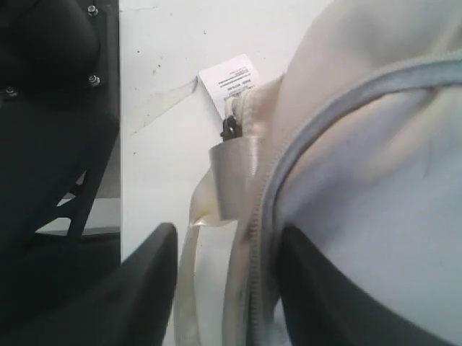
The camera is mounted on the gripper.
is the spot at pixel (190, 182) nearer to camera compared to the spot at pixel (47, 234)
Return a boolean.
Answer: True
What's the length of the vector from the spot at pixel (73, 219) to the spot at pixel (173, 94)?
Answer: 209 millimetres
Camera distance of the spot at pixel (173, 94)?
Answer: 316 millimetres
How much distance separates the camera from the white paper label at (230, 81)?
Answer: 312 millimetres
